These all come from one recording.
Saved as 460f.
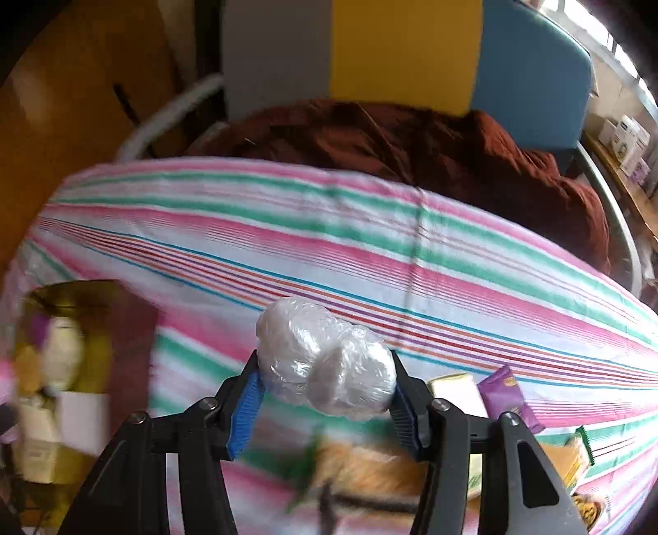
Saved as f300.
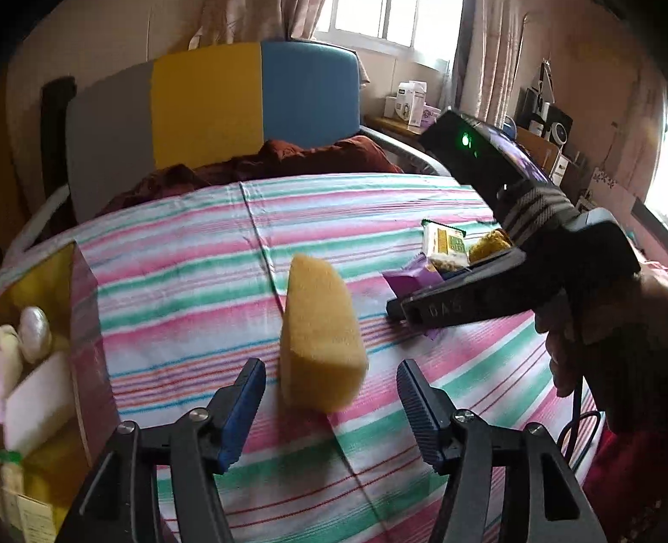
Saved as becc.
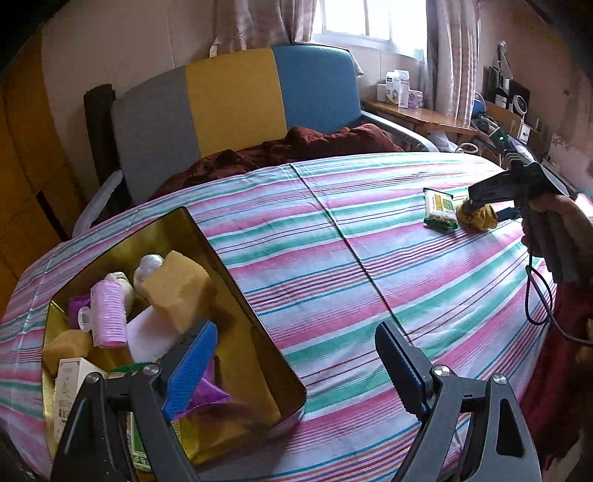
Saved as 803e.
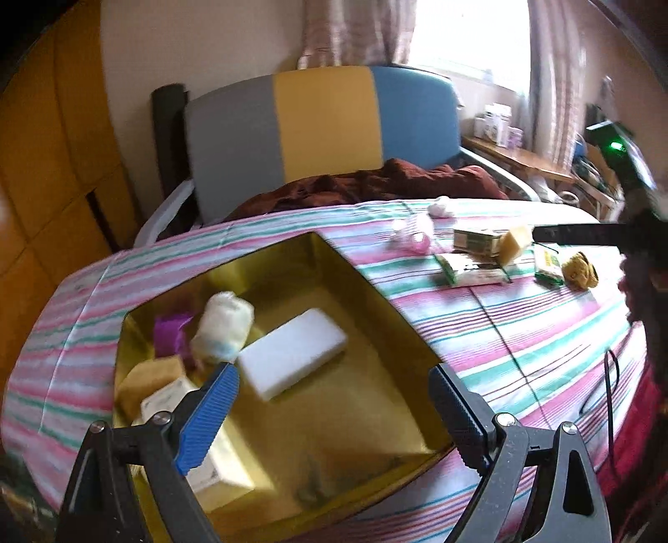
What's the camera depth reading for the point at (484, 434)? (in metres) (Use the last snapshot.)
0.063 m
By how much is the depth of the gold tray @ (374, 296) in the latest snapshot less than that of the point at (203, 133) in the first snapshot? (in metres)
0.484 m
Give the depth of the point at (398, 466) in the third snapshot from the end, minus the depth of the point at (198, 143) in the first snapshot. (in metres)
-0.573 m
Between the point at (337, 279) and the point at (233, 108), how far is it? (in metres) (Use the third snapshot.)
0.849 m
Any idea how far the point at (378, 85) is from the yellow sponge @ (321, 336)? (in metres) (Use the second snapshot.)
1.430 m
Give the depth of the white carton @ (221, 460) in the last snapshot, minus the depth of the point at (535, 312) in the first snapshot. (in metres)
-0.027 m
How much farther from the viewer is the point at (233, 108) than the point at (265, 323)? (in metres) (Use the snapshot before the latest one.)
0.529 m
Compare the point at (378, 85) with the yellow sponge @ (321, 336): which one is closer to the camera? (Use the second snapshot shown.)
the yellow sponge @ (321, 336)
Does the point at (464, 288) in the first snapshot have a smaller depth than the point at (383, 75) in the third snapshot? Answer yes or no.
yes
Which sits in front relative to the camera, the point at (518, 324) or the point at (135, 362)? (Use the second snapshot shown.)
the point at (135, 362)
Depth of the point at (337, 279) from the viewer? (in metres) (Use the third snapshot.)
0.238 m
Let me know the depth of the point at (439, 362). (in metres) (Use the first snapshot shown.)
0.154 m
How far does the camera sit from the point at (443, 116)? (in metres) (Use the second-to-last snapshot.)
0.975 m
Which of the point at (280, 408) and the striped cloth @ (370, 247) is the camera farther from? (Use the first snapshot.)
the striped cloth @ (370, 247)
